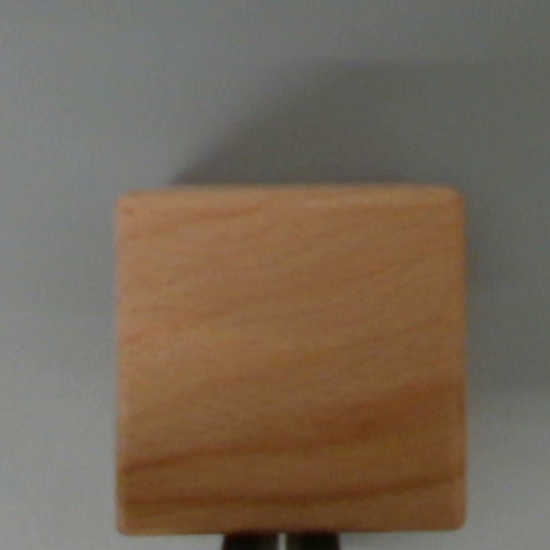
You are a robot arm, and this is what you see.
How wide does the hand have to open to take the wooden cube near (290, 319), in cm? Tell me briefly.
I'd put it at 4.1 centimetres.
How far does the wooden cube near (290, 319) lie from the point of view of this shot, in cm? Tell me briefly.
11.7 centimetres from the camera.
